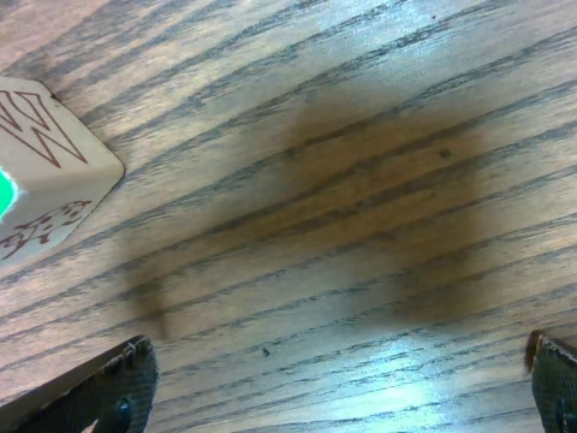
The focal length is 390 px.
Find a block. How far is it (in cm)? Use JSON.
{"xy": [42, 170], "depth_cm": 7.3}
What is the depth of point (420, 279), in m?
0.097
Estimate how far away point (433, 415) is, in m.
0.106
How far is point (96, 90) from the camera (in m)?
0.093
